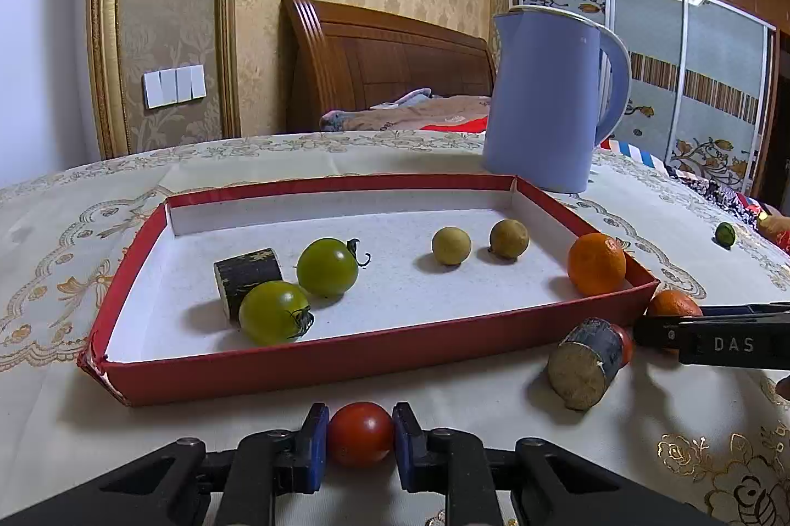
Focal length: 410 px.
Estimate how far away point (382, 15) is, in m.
1.31
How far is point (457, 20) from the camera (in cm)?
189.9
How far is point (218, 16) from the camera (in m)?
0.82
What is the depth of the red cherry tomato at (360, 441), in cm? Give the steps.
True size ≈ 2.3 cm
Edges: (360, 402), (360, 468)
Size in the image = 468 − 402 = 66 px
Distance = focal length × true size / size in the image = 410 × 2.3 / 66 = 14.3 cm
